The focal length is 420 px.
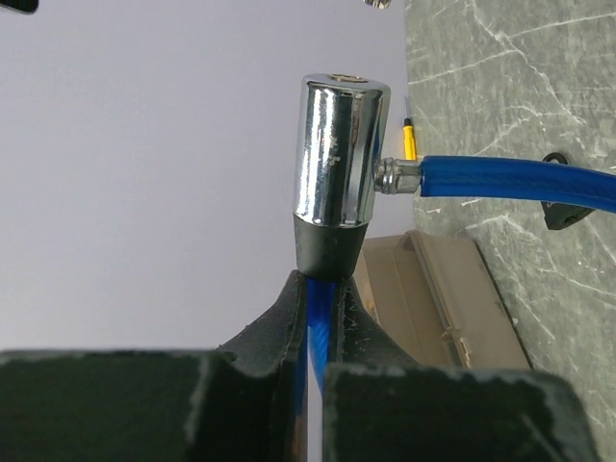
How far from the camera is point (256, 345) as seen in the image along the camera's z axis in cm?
8.4

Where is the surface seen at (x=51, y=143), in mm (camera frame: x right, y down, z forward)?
(-393, -134, 674)

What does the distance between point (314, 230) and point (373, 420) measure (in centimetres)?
9.2

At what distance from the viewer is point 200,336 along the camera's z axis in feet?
2.337

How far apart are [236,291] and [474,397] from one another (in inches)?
28.36

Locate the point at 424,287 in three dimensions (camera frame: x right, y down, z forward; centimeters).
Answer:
(16.4, 7.9, 56.9)

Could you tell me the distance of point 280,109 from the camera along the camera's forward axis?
77.5 cm

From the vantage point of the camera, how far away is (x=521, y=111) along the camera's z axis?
53.9 cm

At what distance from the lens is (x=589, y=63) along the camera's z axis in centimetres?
43.8

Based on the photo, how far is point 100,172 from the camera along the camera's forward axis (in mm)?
689

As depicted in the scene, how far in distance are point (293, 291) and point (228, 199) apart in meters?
0.637

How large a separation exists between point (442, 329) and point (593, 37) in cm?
38.7

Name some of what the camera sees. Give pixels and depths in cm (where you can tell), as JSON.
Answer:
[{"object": "chrome lock barrel", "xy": [338, 144], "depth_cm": 10.9}, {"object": "blue cable", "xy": [554, 188]}]

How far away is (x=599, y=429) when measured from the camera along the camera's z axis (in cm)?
42.5

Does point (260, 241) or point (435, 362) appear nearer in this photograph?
point (435, 362)

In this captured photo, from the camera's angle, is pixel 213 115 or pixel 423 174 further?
pixel 213 115

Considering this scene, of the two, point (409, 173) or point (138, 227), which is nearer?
point (409, 173)

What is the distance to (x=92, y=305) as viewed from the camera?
676mm
